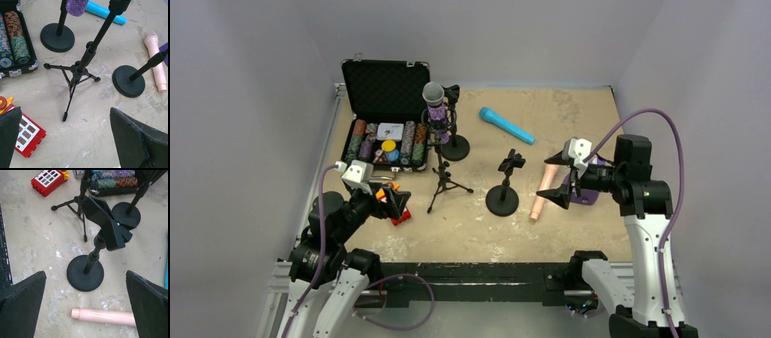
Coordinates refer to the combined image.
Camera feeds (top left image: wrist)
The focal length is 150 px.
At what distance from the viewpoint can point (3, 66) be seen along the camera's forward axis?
36.2cm

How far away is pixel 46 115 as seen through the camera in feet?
1.20

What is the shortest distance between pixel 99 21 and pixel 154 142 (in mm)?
573

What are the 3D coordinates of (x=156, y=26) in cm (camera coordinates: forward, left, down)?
(68.2, -31.8, -25.3)

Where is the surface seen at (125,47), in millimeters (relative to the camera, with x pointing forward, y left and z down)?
(559, -149, -132)

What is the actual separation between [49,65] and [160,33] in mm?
524

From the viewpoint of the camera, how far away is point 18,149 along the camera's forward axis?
28.4 cm

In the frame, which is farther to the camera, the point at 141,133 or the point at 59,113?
the point at 59,113

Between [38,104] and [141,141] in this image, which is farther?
[38,104]

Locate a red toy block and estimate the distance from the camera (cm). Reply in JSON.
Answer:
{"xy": [28, 134], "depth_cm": 30.0}

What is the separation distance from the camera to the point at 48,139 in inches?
13.49

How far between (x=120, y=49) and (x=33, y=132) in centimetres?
40.7

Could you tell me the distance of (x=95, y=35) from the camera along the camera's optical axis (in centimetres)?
54.0

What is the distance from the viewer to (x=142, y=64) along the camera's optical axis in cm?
54.9

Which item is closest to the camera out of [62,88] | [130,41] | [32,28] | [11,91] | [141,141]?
[141,141]

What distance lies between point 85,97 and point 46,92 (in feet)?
0.35

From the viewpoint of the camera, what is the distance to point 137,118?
445 mm

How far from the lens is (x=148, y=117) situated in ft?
1.51
